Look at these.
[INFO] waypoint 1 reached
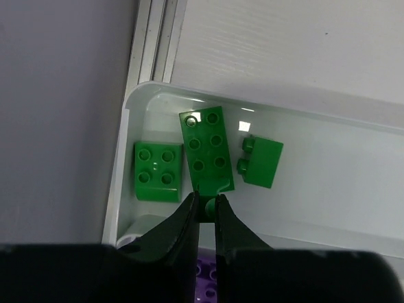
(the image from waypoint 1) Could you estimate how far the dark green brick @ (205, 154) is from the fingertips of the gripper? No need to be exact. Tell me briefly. Something like 52 mm.
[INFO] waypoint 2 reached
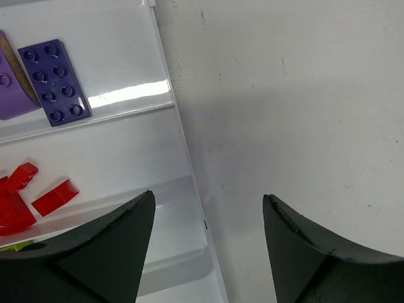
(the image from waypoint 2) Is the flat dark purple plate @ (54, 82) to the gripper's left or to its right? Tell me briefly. I'm going with left.
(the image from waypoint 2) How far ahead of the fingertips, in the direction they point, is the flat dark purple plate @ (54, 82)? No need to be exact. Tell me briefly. 106 mm.
